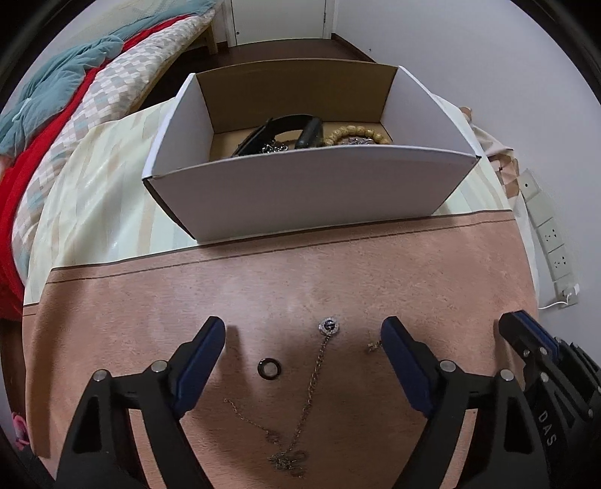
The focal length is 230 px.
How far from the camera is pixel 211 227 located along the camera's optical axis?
12.9 centimetres

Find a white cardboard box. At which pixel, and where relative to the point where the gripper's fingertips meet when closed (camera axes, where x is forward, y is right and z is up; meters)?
[312,188], offset (-0.019, 0.005, 0.068)

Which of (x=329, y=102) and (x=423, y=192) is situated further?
(x=329, y=102)

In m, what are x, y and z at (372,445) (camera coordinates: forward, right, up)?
(0.100, 0.042, -0.116)

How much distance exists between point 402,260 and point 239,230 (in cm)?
10.8

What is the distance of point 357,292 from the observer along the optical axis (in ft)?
0.45

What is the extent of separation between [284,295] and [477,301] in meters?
0.14

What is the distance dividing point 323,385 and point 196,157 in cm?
17.0

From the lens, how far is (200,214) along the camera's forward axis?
11.5 centimetres

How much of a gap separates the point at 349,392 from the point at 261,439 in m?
0.06

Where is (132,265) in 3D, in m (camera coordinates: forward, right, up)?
(0.138, -0.127, -0.007)

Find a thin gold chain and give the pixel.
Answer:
[308, 395]

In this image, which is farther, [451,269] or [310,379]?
[451,269]

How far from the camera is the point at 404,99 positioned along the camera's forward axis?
148mm

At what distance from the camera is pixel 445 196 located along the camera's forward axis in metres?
0.13

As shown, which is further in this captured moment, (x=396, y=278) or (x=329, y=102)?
(x=329, y=102)

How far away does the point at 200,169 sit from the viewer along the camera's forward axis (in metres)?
0.09

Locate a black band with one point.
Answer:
[278,130]

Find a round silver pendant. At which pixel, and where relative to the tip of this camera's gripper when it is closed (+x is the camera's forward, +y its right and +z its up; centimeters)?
[329,325], offset (-0.3, 1.6, -0.6)

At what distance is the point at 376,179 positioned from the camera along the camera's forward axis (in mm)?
111

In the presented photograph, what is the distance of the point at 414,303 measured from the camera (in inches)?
5.28
